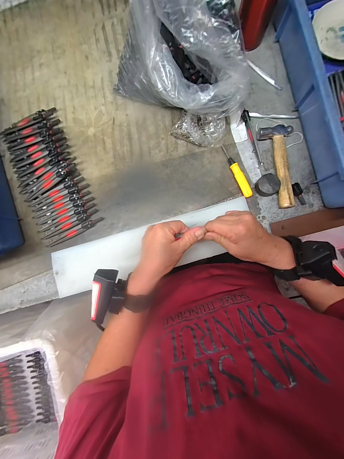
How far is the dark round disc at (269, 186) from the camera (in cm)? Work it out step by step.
Edges: (254, 185), (280, 185)
Physical size parallel to the image plane: about 4.9 cm
Apparent size = 280 - 254 = 26 px
Focal length: about 170 px
Distance = focal length * physical size / apparent size = 170 * 4.9 / 26 = 32.0 cm
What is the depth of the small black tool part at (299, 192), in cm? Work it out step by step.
Edges: (295, 182), (301, 205)
Physical size parallel to the image plane: about 4.5 cm
Apparent size = sqrt((301 - 295)^2 + (205 - 182)^2) = 24 px
Distance = focal length * physical size / apparent size = 170 * 4.5 / 24 = 31.9 cm
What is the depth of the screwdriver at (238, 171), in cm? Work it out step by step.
Edges: (222, 144), (248, 198)
Physical size parallel to the image plane: about 11.6 cm
Apparent size = sqrt((248 - 222)^2 + (198 - 144)^2) = 60 px
Distance = focal length * physical size / apparent size = 170 * 11.6 / 60 = 32.9 cm
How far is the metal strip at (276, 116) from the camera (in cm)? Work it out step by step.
Edges: (248, 115), (297, 118)
Physical size parallel to the image plane: about 9.7 cm
Apparent size = sqrt((297 - 248)^2 + (118 - 115)^2) = 49 px
Distance = focal length * physical size / apparent size = 170 * 9.7 / 49 = 33.7 cm
